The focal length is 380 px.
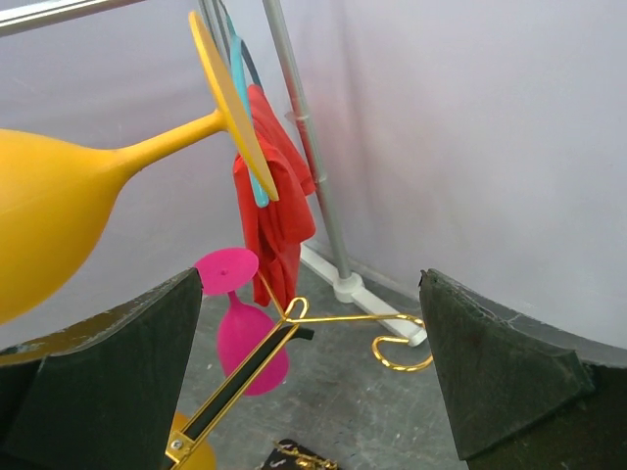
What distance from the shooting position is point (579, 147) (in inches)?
15.32

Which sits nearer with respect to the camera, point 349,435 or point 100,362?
point 100,362

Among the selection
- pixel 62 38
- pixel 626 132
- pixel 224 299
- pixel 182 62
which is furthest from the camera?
pixel 224 299

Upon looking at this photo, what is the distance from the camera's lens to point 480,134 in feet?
1.501

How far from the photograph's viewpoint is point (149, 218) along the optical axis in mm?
741

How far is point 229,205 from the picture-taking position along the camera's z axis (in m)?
0.865

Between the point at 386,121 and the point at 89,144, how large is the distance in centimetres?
48.4

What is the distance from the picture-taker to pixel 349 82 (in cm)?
56.4

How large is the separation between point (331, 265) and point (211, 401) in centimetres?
51.2

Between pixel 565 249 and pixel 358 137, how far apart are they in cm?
32.7

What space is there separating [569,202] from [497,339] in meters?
0.419

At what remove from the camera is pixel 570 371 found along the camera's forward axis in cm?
6.3

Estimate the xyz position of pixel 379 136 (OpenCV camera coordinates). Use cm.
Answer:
(10.0, -15.0, 57.4)

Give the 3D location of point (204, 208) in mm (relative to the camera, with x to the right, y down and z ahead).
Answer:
(-234, -60, 821)

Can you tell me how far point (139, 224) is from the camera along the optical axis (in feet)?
2.397

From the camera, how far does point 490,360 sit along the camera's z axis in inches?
3.57

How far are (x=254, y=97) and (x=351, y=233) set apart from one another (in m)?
0.336

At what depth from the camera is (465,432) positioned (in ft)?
0.344

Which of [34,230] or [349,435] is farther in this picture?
[349,435]

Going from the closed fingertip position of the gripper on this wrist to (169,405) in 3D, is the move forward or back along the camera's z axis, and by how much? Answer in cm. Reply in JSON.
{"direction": "back", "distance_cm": 3.3}

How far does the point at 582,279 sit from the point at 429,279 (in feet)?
1.414

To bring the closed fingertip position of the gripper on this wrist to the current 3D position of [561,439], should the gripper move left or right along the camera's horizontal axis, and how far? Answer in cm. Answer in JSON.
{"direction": "right", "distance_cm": 4.6}

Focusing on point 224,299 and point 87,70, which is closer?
point 87,70

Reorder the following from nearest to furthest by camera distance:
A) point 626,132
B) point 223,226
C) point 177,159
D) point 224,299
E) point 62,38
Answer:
point 626,132, point 62,38, point 177,159, point 224,299, point 223,226

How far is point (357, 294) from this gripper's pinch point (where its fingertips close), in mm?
573

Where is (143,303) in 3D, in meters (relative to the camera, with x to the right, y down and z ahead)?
(-0.047, 0.018, 0.104)

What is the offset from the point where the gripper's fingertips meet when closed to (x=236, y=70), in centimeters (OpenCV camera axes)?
(-7.1, -17.5, 21.3)
